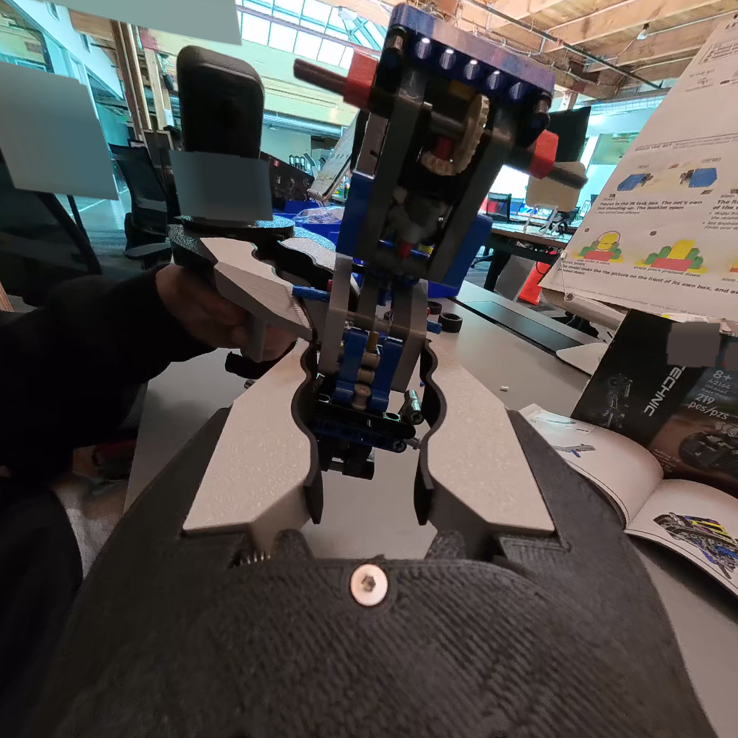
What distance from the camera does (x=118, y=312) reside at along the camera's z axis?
9.42 inches

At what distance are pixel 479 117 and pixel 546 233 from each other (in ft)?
7.763

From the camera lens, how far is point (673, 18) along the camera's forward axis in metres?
4.298

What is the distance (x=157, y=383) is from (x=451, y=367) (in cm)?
34.7

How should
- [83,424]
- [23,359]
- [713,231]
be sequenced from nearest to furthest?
[23,359], [83,424], [713,231]

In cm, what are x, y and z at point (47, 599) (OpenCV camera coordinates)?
(-19.2, 13.8, 18.5)

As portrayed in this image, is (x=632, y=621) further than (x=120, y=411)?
No

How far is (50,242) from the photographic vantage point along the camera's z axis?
0.991m

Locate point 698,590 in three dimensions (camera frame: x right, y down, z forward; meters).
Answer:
(0.226, 0.152, 0.213)

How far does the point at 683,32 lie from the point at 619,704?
7978 millimetres

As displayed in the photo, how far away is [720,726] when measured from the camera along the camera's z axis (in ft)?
0.509

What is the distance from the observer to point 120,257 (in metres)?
3.054

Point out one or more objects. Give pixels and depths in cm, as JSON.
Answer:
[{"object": "printed board", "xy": [659, 200], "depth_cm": 41.3}]

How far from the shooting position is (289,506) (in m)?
0.068

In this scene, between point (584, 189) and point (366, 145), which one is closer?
point (366, 145)

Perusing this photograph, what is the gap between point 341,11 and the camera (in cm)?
417.9

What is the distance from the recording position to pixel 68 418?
26.5 cm

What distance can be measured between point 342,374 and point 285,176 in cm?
180.1
